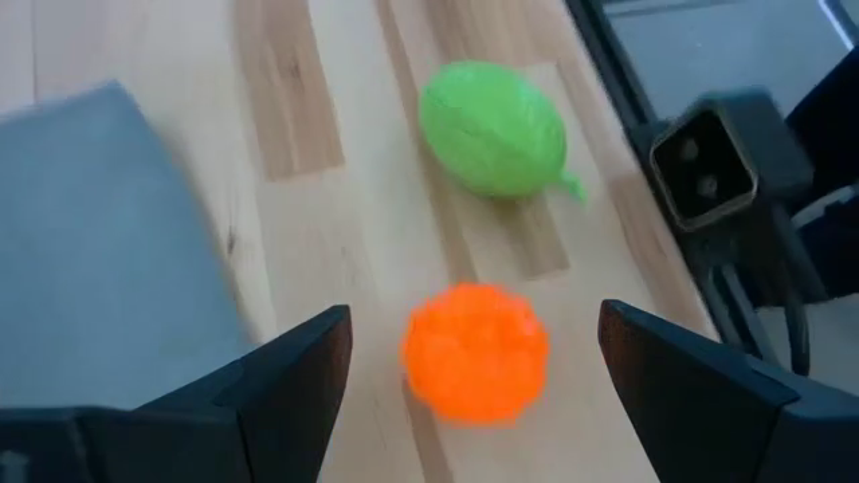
Calculate the tool-frame translation, excluding approach, that aligns the gripper with the orange pumpkin-shaped toy at x=475, y=344.
A. right by 0in and down by 1in B. right by 0in and up by 1in
Answer: A. right by 0in and down by 1in
